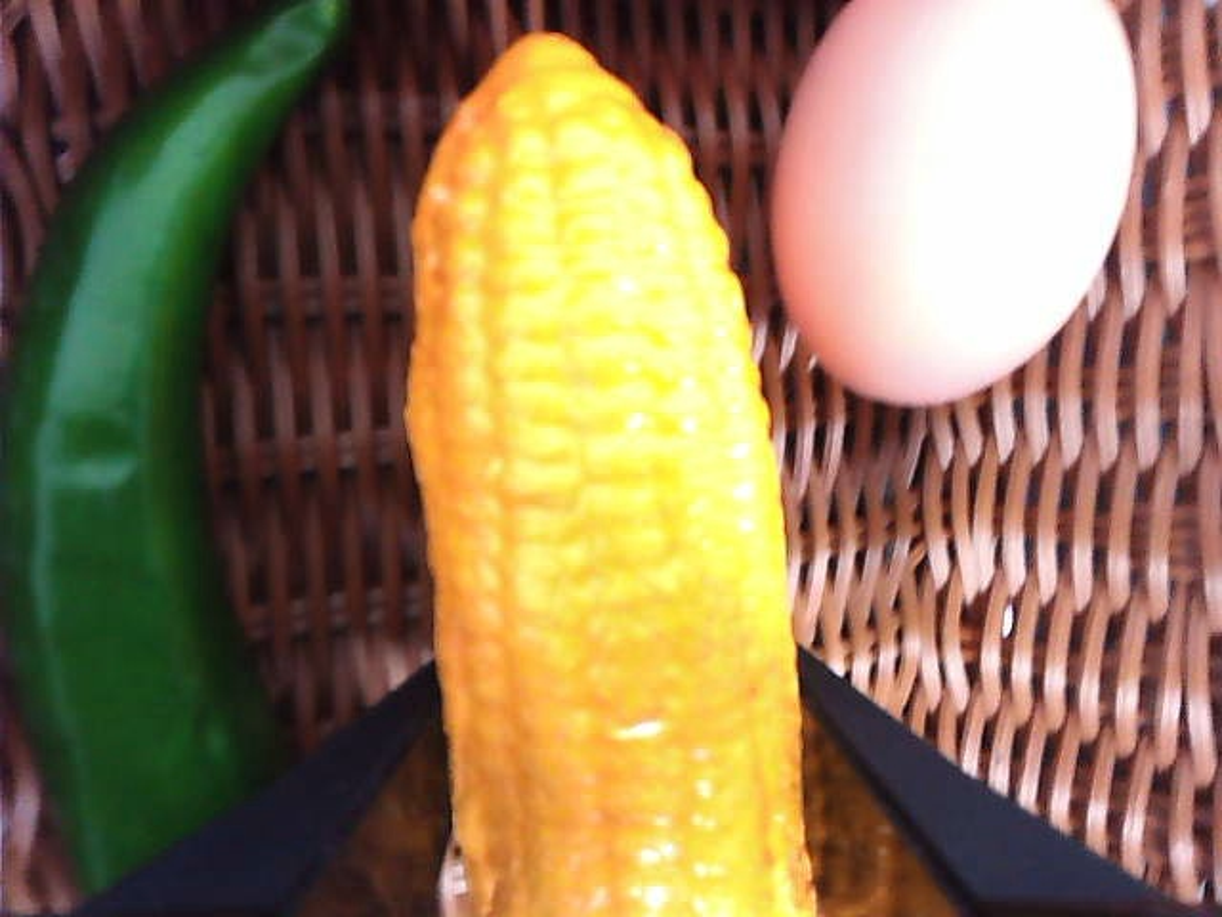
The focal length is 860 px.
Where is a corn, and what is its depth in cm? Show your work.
Position in the image: (602, 518)
Edge pixels: (424, 504), (775, 463)
Size in the image = sqrt((775 - 424)**2 + (504 - 463)**2) = 353 px
Physical size ~ 3.7 cm
Distance = focal length * physical size / size in the image = 860 * 3.7 / 353 = 9.0 cm
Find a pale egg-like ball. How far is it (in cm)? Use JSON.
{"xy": [955, 191], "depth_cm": 10.7}
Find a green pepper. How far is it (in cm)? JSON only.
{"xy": [115, 497], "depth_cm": 9.7}
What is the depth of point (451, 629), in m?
0.088
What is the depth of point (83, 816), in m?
0.097
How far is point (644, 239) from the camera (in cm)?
8.7
